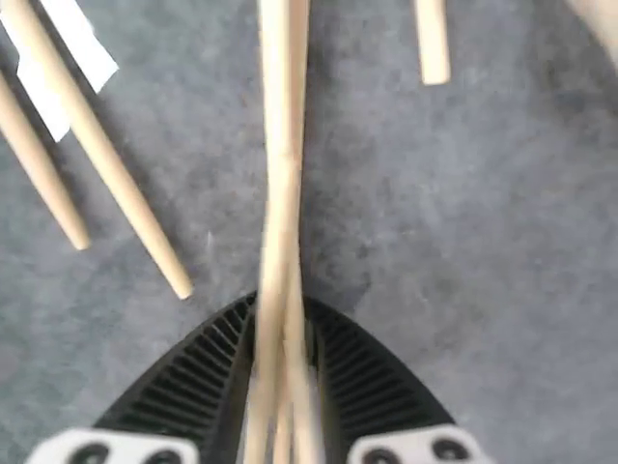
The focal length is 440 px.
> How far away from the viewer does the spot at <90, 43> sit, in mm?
93 millimeters
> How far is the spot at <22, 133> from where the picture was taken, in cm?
9.8 centimeters
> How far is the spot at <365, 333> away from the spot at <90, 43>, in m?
0.089 meters
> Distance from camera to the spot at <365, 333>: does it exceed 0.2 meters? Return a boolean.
false
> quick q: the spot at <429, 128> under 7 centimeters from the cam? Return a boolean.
false
